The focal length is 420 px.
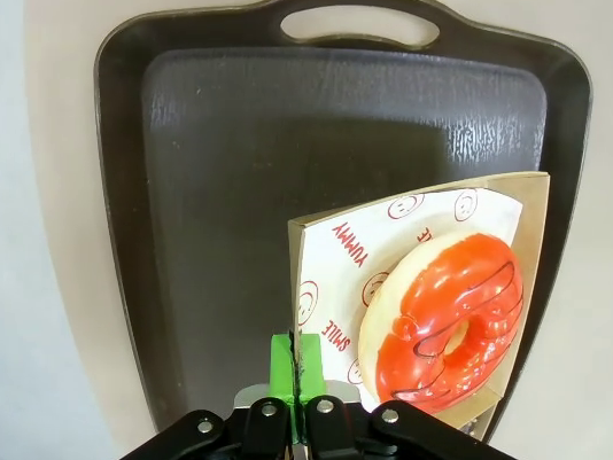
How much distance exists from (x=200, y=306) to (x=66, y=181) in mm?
127

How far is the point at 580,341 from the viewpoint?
30.3cm

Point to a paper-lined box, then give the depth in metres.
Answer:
(327, 262), 0.143 metres

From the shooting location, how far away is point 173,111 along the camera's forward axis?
0.745ft

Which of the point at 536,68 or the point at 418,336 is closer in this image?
the point at 418,336

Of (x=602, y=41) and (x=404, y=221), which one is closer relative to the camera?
(x=404, y=221)

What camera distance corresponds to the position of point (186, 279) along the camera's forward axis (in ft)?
0.88

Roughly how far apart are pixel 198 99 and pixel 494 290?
184mm

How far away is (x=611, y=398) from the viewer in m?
0.34

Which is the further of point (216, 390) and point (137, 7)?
point (216, 390)

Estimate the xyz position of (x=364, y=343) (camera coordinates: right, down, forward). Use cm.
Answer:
(2.3, 4.4, 15.6)

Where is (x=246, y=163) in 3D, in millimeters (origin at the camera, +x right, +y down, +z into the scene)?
(-35, -39, 240)

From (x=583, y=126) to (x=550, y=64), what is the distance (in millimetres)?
42

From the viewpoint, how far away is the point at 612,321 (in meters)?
0.30

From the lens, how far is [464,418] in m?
0.20

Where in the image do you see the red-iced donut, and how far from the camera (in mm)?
(455,316), 155 mm

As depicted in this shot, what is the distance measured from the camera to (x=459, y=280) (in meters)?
0.15

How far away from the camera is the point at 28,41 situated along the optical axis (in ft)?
0.68

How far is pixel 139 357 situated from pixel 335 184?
7.06 inches
